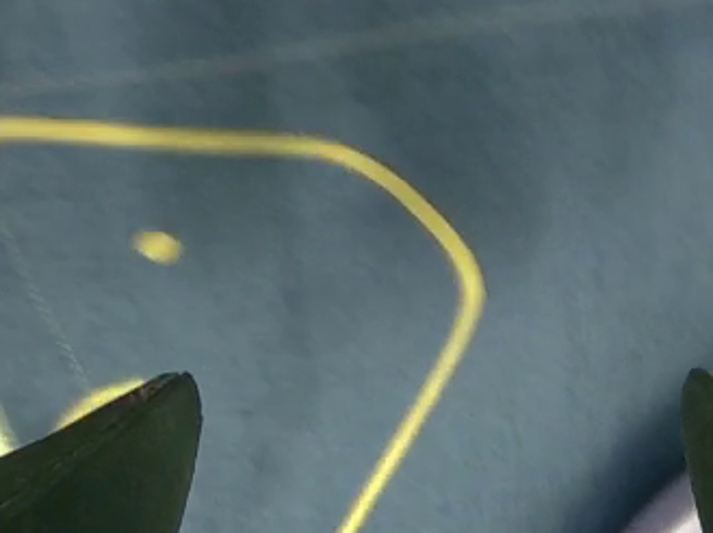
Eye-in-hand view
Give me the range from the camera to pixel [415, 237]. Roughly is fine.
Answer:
18 centimeters
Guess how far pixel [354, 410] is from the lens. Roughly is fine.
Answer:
20 centimeters
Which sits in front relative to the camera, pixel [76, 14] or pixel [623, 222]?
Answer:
pixel [76, 14]
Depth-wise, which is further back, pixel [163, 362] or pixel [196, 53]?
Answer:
pixel [163, 362]
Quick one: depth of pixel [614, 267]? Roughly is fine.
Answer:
19 centimeters
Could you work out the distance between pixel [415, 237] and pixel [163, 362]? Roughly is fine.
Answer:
6 centimeters
